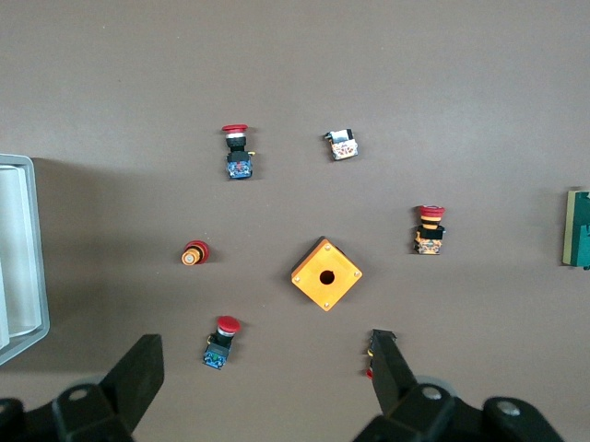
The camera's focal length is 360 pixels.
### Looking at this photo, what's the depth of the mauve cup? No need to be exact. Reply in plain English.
I don't see the mauve cup anywhere in the frame.

### Point to an orange box, then give the depth in cm.
(325, 274), 52 cm

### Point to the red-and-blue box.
I can't answer that: there isn't a red-and-blue box in the photo.

